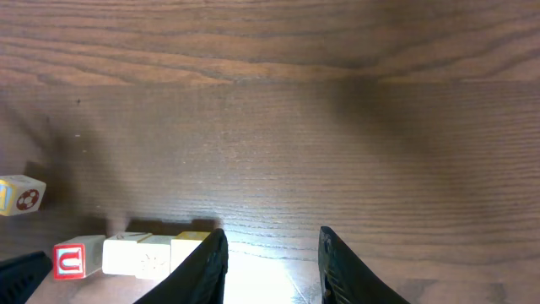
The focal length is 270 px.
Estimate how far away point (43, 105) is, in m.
0.283
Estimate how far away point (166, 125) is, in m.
0.271
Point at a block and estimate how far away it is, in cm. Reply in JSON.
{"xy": [21, 188], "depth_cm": 25.2}
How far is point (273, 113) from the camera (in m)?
0.264
